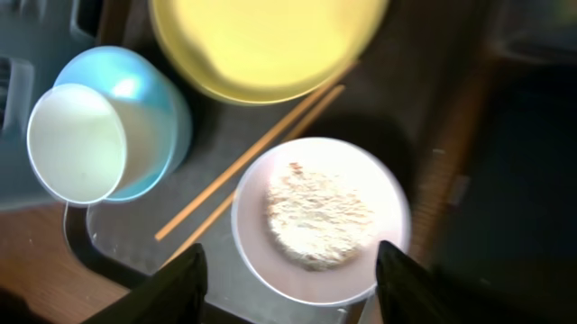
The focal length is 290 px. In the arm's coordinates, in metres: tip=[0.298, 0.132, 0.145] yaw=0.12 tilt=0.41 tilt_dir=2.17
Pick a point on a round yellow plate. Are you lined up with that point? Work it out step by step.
Round yellow plate: at (257, 49)
Going straight down, the gripper lands at: (320, 192)
Gap right in the picture ~ -0.054 m
Gap up in the picture ~ 0.116 m
Picture right, in the arm's axes = (cos(yaw), sin(yaw)) = (cos(0.12), sin(0.12)) = (0.993, 0.120)
Picture up, in the arm's axes = (-sin(yaw), cos(yaw)) = (-0.120, 0.993)
Move = gap right * picture right + gap up * picture up = -0.054 * (0.993, 0.120) + 0.116 * (-0.120, 0.993) = (-0.068, 0.109) m
Goal = tip + move = (0.298, 0.132) + (-0.068, 0.109) = (0.230, 0.241) m
Length of the move = sqrt((-0.068)**2 + 0.109**2) = 0.128 m
Lined up (within 0.02 m)? 0.128 >= 0.02, so no
